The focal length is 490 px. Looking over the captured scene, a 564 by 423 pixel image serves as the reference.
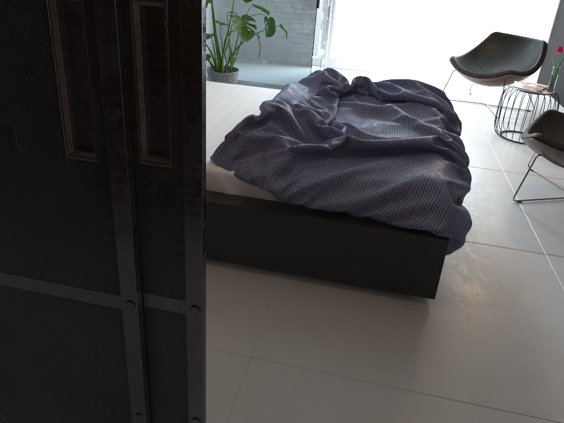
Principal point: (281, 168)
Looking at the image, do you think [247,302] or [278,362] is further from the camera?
[247,302]

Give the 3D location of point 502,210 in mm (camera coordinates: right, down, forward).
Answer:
(1332, 254, 2945)

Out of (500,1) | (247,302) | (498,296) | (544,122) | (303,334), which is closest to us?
(303,334)

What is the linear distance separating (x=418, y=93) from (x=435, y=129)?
0.58m

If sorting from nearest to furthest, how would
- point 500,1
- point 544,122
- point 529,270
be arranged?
point 529,270 → point 544,122 → point 500,1

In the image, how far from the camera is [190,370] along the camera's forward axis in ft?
3.40

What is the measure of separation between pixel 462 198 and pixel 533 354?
0.70 m

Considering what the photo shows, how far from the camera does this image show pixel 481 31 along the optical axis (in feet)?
18.3

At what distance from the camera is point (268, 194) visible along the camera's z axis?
7.08 feet

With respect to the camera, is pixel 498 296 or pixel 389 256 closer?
pixel 389 256

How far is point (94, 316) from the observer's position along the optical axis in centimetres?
100

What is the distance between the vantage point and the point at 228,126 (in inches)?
106

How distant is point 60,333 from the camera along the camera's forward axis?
1.04 meters

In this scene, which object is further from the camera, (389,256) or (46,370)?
(389,256)

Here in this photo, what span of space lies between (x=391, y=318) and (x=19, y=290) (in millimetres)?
1456

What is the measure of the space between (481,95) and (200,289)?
5.19 meters

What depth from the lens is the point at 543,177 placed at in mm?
3426

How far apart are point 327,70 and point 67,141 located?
2.46 m

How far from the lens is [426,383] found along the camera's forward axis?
1.71m

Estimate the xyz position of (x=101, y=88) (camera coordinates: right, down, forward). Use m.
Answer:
(-0.29, -0.13, 0.79)

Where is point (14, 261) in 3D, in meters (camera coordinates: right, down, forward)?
(-0.54, 0.19, 0.99)

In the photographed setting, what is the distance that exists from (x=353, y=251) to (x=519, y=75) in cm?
334

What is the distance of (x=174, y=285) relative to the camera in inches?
37.5
